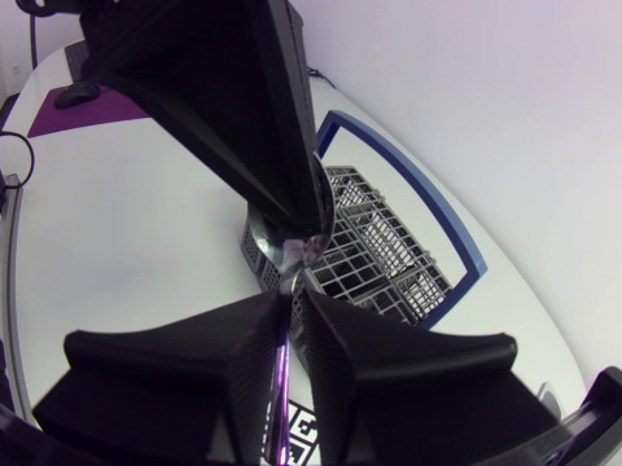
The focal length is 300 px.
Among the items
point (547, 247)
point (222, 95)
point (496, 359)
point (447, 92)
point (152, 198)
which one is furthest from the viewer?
point (447, 92)

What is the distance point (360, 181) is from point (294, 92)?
28.1 cm

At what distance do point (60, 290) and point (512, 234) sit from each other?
0.850m

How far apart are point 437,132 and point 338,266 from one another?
1.912 ft

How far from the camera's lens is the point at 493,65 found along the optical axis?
493mm

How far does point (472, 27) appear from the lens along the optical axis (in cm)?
49.0

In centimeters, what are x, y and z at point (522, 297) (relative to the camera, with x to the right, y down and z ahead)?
(47.0, 14.7, 51.9)

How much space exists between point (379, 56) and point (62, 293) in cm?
91.1

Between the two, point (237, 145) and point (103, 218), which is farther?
point (103, 218)

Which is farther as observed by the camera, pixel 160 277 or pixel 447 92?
pixel 447 92

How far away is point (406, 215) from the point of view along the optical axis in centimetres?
55.6

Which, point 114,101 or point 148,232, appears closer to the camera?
point 148,232

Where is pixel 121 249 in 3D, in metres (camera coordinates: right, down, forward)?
(-0.244, 0.024, 0.325)

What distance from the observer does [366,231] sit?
0.312 meters

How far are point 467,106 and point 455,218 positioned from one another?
0.547 meters

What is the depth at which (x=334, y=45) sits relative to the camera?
849 mm

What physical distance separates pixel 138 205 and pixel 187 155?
0.141 metres

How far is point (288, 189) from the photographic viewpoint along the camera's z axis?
0.419 ft

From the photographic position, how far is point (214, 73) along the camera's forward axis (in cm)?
10.5

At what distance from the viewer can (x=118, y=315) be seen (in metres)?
0.273

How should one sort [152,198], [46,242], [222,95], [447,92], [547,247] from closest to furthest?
[222,95]
[46,242]
[152,198]
[547,247]
[447,92]

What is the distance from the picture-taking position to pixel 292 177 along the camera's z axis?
0.121 meters

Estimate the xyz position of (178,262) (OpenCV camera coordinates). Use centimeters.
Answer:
(-16.7, 3.8, 34.4)
